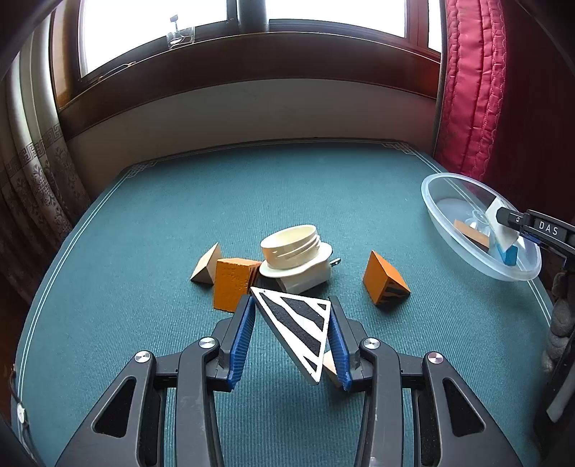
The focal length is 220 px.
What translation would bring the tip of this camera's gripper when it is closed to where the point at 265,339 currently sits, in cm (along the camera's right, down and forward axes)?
(-1.7, 4.0, 2.9)

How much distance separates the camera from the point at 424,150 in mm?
518

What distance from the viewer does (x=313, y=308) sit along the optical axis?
10.3 cm

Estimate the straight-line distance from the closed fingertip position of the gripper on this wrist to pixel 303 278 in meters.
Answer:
0.049

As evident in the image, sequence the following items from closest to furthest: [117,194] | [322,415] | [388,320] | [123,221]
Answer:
[322,415] < [388,320] < [123,221] < [117,194]

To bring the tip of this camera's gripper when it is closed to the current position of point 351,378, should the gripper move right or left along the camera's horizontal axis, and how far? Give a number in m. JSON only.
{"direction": "right", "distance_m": 0.022}

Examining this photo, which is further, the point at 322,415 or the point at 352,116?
the point at 352,116

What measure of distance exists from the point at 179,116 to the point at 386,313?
548 millimetres

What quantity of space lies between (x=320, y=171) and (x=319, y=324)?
30.5cm

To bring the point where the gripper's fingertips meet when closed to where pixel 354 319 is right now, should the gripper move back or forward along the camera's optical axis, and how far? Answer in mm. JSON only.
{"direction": "forward", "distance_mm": 39}

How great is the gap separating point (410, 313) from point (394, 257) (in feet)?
0.221

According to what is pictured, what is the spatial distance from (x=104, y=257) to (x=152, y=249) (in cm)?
8.6

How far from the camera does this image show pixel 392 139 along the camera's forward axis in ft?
1.634

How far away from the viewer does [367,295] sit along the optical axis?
0.185 metres

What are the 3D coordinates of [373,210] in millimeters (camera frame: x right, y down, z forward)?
(114, -44, 275)

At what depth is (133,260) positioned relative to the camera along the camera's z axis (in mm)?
221

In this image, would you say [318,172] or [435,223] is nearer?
[435,223]

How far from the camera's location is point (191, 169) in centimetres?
39.5

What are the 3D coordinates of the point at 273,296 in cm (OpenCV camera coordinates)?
(-0.7, 2.6, 10.6)

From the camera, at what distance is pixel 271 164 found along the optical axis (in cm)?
38.1

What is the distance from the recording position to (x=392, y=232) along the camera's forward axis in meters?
0.243

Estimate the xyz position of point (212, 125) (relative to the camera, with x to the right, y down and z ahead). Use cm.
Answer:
(-17.7, -27.5, 44.4)

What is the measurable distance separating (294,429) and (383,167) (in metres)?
0.416

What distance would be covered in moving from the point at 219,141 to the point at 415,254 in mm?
477

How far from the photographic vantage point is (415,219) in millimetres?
260

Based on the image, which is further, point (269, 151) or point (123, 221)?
point (269, 151)

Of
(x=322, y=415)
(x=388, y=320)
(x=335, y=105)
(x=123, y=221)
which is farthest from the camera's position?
(x=335, y=105)
